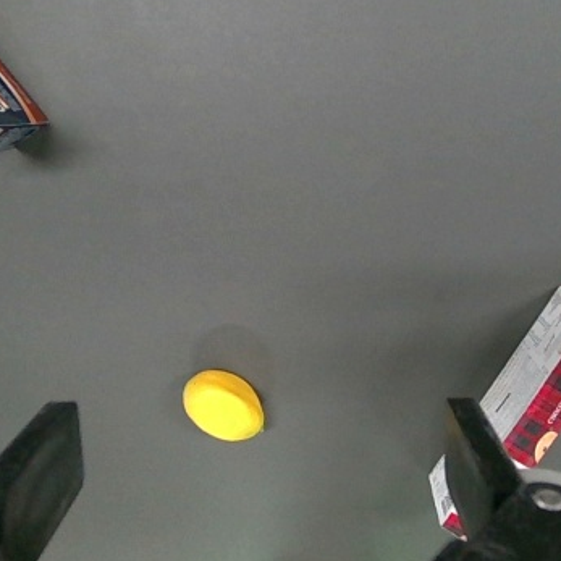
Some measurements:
how much distance between gripper fingers and the box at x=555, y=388
Use mm. Digits only.
436
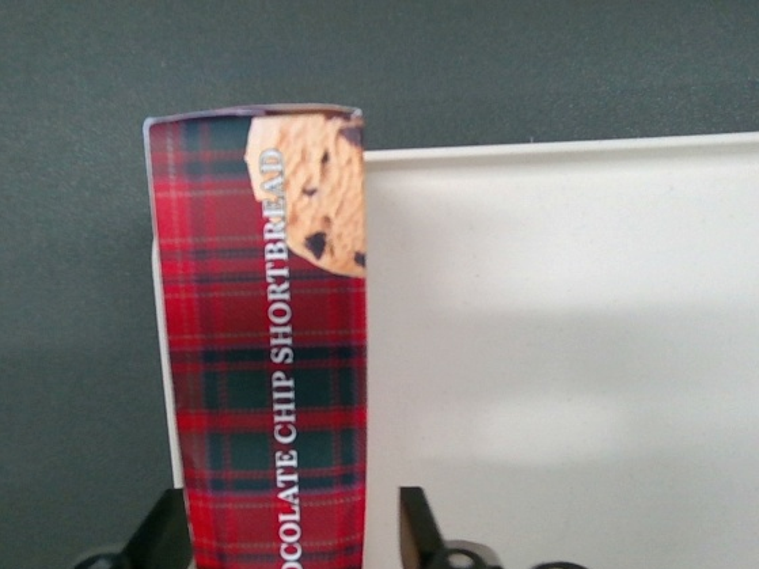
how much distance between gripper fingers and the red cookie box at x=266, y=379
Use mm. Digits only.
56
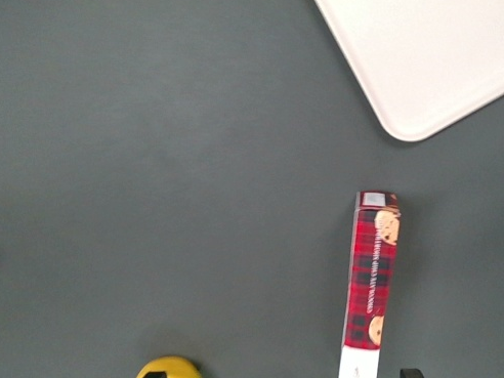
how much distance between gripper fingers and the red cookie box at x=370, y=301
Use mm. Digits only.
247
